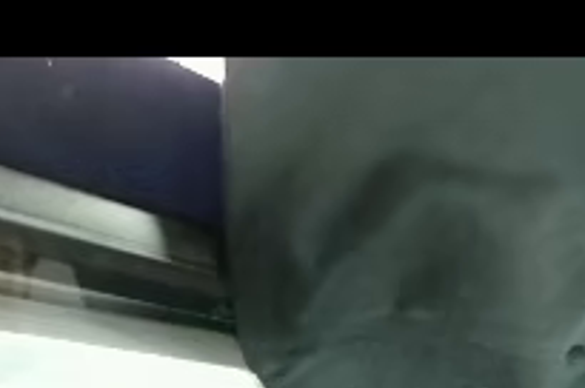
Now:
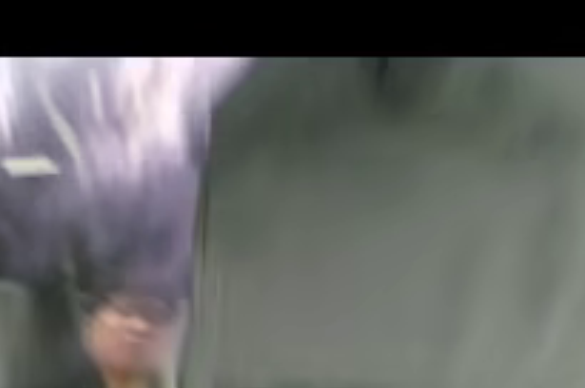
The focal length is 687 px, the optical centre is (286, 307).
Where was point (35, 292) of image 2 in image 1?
out of view
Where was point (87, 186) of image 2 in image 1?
out of view
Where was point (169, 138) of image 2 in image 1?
out of view
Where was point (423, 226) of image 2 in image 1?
out of view
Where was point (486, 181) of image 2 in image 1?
out of view
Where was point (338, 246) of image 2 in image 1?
out of view
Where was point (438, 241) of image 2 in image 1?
out of view
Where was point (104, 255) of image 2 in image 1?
out of view
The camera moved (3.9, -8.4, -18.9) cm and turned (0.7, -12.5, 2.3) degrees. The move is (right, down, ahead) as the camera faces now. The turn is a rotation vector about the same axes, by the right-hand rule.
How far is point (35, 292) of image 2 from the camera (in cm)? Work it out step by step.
Match in image 1: out of view, so can't triangulate
Depth ≈ 26.8 cm
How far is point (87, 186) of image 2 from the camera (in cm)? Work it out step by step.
Match in image 1: out of view, so can't triangulate
Depth ≈ 24.3 cm
